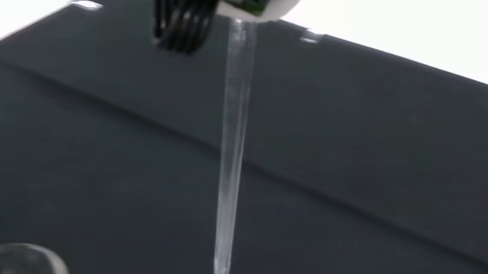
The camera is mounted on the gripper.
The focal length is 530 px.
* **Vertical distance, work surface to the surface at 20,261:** 8.7 cm
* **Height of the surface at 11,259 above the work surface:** 8.9 cm
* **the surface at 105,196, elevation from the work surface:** 0.0 cm
